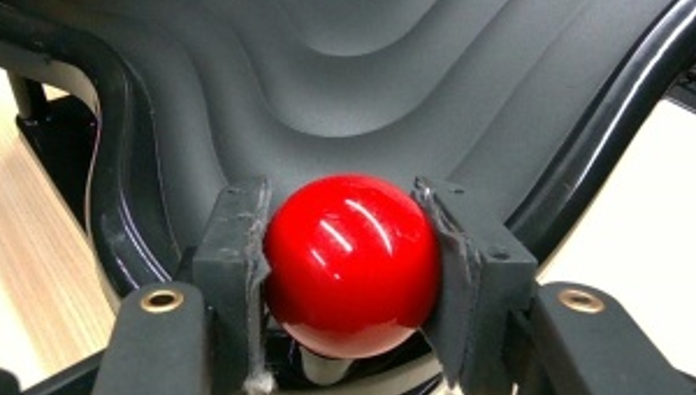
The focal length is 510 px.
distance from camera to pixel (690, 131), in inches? around 16.5 in
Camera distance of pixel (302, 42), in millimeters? around 177 mm
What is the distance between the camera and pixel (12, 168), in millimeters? around 272 mm
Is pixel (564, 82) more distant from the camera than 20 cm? nope
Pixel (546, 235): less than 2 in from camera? nope
